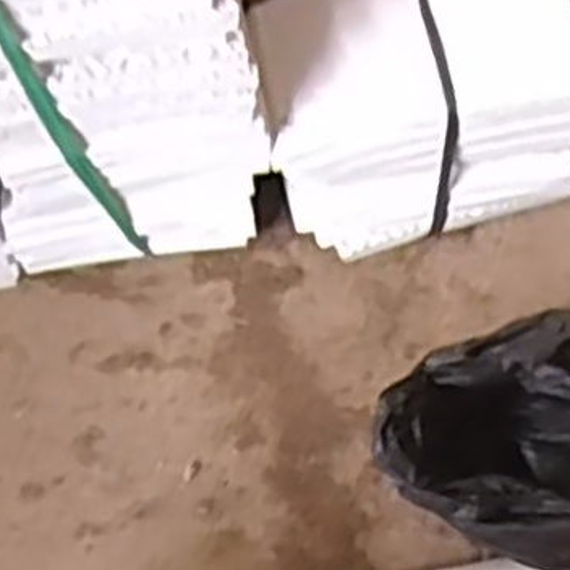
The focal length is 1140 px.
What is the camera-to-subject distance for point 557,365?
658 millimetres

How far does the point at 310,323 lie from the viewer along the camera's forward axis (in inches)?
28.34

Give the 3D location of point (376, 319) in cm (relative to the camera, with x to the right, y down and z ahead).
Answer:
(5.8, 2.2, 71.7)

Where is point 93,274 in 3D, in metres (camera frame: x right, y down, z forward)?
(-0.121, -0.005, 0.754)

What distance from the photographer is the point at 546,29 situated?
0.69 meters

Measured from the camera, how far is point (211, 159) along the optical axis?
0.69 metres

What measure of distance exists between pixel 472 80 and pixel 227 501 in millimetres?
288

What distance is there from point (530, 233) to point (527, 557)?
0.787 feet

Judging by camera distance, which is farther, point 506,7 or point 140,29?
point 506,7

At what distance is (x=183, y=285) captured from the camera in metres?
0.74

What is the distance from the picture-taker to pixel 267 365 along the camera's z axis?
70.8 cm

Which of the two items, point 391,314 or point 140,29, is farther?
point 391,314

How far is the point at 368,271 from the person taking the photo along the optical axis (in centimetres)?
73.5

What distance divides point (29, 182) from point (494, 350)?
0.28 metres

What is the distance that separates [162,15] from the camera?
61.2 centimetres

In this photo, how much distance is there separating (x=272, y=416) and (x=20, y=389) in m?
0.16

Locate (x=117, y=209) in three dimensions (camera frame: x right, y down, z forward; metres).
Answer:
(-0.099, -0.044, 0.706)

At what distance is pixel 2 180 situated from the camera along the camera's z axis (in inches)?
26.41

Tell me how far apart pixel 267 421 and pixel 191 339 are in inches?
2.91

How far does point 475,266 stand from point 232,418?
0.18 meters
